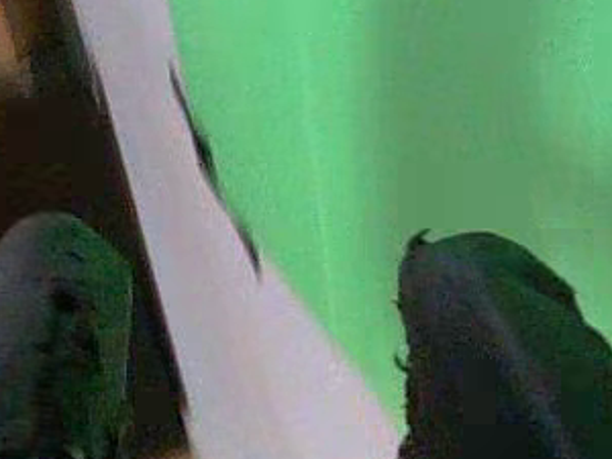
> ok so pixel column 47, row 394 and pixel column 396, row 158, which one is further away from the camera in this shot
pixel column 396, row 158
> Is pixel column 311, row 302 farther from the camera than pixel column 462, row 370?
yes
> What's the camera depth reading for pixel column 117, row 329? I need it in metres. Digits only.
0.082
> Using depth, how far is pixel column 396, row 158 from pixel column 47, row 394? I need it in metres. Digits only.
0.180
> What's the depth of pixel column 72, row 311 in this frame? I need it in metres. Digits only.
0.075
